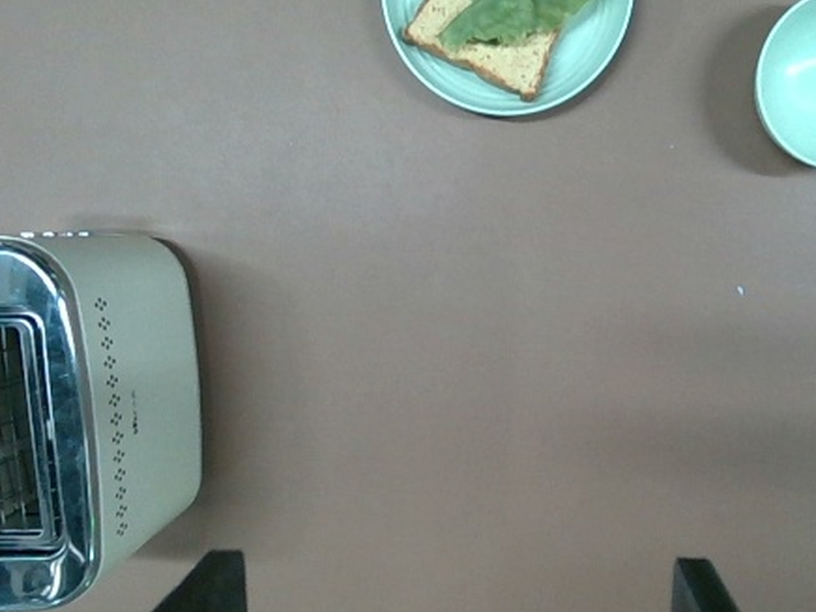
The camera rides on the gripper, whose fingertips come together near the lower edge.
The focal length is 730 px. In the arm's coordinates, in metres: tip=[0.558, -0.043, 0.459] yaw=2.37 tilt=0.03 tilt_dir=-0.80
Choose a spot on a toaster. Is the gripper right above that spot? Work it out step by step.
Toaster: at (60, 334)
Going straight down, the gripper lands at: (511, 348)
Offset right in the image ≈ -0.279 m
Offset up in the image ≈ 0.036 m
Image right, in the arm's axes = (cos(yaw), sin(yaw)) = (cos(2.37), sin(2.37)) = (-0.717, 0.697)
Image up, in the arm's axes = (-sin(yaw), cos(yaw)) = (-0.697, -0.717)
Move = offset right × image right + offset up × image up = -0.279 × (-0.717, 0.697) + 0.036 × (-0.697, -0.717) = (0.175, -0.220) m
Goal = tip + move = (0.558, -0.043) + (0.175, -0.220) = (0.733, -0.263) m
Length of the move = √(0.175² + (-0.220)²) = 0.281 m
Lined up (within 0.02 m)? 0.281 ≥ 0.02, so no
